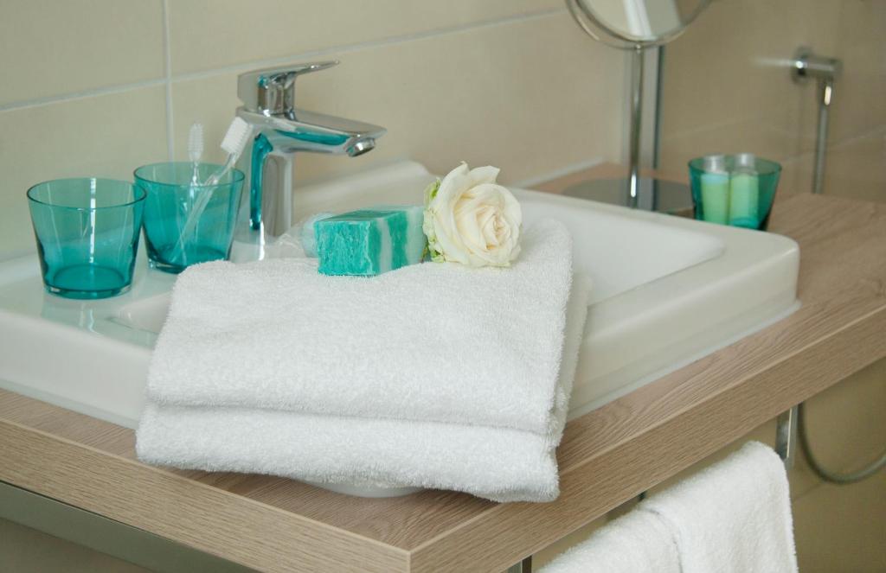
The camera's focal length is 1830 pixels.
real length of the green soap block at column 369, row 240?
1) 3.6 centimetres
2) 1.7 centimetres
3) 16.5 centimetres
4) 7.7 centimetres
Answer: 4
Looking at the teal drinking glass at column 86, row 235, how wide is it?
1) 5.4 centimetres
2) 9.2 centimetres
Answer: 2
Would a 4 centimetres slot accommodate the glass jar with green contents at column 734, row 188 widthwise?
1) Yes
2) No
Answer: 2
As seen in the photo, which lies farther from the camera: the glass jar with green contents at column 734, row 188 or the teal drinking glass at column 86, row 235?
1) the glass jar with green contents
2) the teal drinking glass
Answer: 1
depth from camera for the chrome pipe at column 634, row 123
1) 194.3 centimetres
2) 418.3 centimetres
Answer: 1
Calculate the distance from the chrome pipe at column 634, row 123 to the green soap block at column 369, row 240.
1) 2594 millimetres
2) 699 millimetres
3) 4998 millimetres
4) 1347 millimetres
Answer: 2
